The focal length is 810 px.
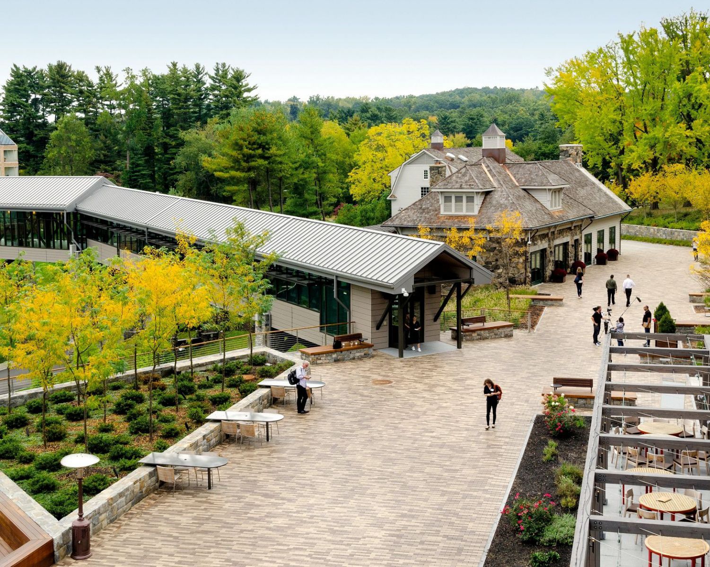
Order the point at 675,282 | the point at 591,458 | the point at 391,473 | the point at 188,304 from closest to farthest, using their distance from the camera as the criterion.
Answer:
the point at 591,458, the point at 391,473, the point at 188,304, the point at 675,282

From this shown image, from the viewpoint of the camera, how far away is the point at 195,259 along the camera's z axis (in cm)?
2669

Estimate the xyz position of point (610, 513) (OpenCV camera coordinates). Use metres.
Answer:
(4.52, 4.07, 14.26)

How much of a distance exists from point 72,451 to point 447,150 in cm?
5738

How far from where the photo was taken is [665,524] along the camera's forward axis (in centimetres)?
1034

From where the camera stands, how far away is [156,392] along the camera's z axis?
23875 mm

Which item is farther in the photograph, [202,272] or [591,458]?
[202,272]

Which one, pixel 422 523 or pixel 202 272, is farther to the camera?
pixel 202 272

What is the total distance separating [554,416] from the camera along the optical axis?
20.3 meters

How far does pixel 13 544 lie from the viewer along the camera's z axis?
601 inches

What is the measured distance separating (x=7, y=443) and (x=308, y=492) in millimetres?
7737

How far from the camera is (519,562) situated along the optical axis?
46.2 ft

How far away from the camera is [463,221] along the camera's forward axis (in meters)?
46.2

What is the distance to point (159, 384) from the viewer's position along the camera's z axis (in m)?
24.5

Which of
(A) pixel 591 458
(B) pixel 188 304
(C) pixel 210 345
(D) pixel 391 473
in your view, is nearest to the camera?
(A) pixel 591 458

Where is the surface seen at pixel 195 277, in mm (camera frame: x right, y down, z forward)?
(-4839, -179, 24484)

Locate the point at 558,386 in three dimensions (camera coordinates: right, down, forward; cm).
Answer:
(589, 297, 2331)

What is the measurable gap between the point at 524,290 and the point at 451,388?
18.4 metres

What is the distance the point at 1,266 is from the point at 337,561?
2526cm

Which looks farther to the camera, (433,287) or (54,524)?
(433,287)

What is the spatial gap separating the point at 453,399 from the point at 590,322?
45.2 ft

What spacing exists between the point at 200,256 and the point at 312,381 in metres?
6.90

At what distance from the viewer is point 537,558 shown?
13875mm
